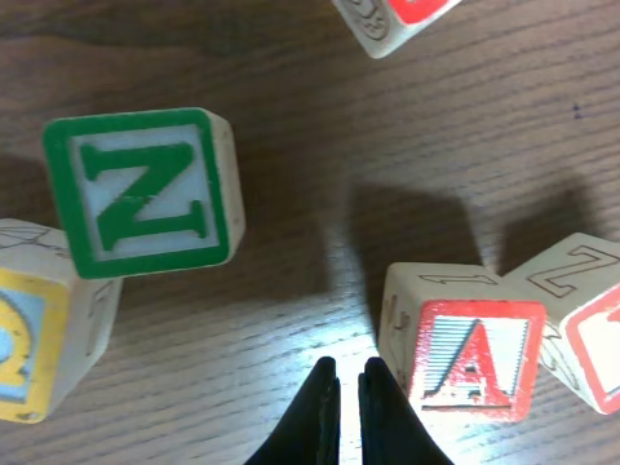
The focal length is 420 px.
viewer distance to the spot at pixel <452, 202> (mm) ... 114
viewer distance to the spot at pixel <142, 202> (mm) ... 79
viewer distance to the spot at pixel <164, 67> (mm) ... 103
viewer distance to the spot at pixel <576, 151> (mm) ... 113
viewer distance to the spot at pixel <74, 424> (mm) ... 119
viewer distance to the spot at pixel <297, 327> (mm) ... 118
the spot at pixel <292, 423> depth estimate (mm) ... 68
